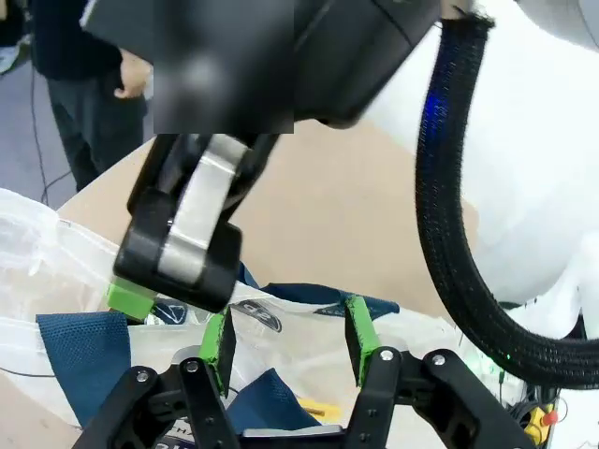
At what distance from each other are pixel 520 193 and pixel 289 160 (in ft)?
2.447

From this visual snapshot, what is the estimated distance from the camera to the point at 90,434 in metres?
0.067

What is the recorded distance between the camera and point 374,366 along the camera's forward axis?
9.8 cm

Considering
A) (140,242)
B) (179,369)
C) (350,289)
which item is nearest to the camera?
(140,242)

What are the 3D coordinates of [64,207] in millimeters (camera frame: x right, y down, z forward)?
(-328, -30, 393)

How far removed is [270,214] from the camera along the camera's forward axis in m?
0.512

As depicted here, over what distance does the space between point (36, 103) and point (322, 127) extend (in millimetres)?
1819

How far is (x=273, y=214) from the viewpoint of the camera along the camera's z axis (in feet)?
1.689

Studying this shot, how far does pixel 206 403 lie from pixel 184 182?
0.059m

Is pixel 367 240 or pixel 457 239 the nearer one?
pixel 457 239

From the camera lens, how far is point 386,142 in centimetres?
72.0

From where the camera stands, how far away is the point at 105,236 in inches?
15.80

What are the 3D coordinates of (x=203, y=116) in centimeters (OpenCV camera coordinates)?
(-2.1, -2.5, 7.0)

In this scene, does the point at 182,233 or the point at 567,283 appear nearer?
the point at 182,233

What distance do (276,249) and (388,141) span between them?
1.323ft

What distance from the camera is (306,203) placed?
0.550 metres

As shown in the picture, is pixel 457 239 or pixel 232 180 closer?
pixel 232 180

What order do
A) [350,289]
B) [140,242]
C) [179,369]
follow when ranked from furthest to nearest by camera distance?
[350,289] > [179,369] > [140,242]

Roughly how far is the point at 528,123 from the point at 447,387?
0.921 meters

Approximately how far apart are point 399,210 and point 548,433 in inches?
28.57

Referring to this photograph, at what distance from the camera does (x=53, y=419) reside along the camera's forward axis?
10.36 inches

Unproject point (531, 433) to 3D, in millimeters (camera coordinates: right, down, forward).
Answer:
(559, 493, 569)

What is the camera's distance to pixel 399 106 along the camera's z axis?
0.914 metres
